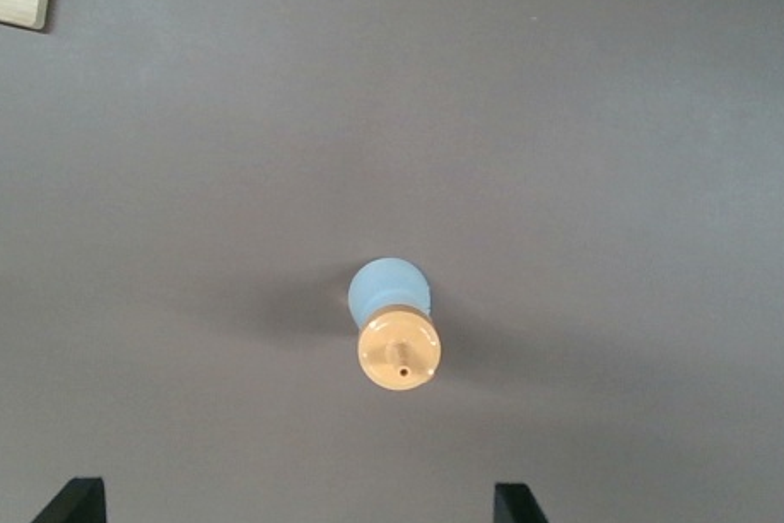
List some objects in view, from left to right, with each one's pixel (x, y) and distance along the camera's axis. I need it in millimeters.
- bottle with orange cap: [388, 298], 474 mm
- pale yellow object: [400, 347], 420 mm

